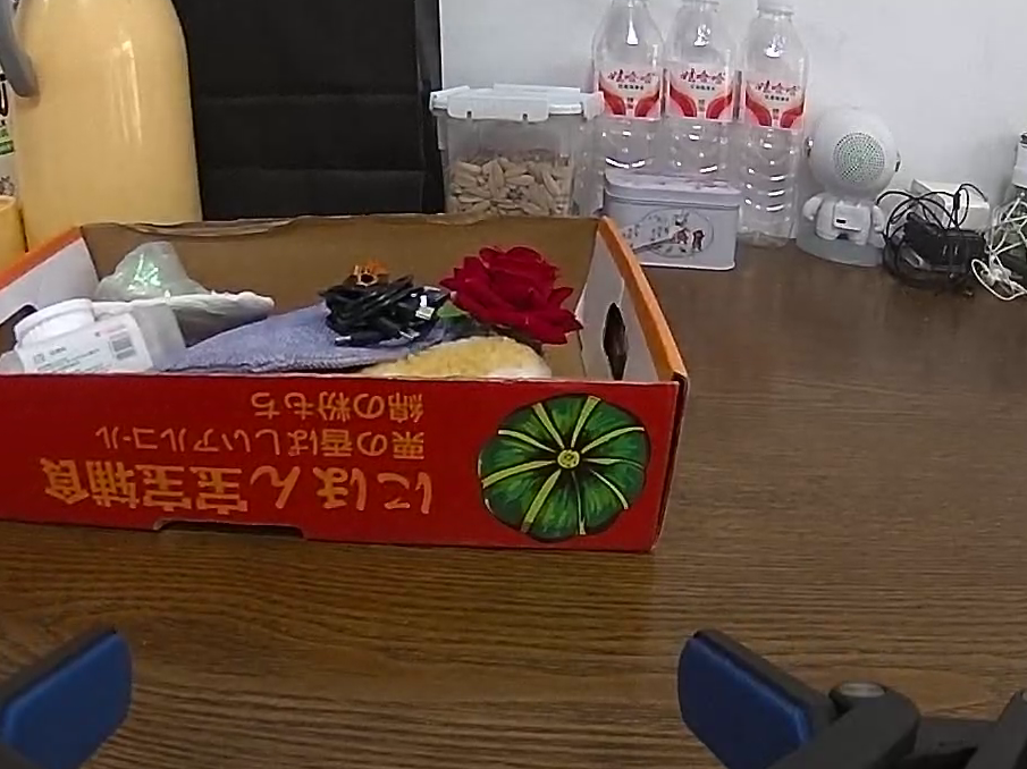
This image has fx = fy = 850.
**With fingers that open to 100 millimetres, is the red flower near x=510, y=290 too wide for the gripper to close around it? Answer yes or no.**
No.

**which way does the red cardboard box near x=566, y=459 move in the image to get to the red flower near x=510, y=290, up or down?**
up

